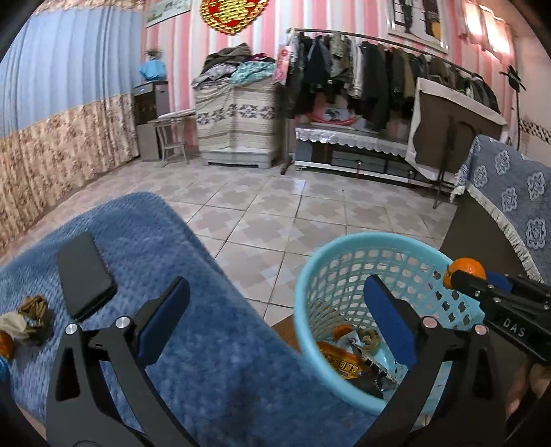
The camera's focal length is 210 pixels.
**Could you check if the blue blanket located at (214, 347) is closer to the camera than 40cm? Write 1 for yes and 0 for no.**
1

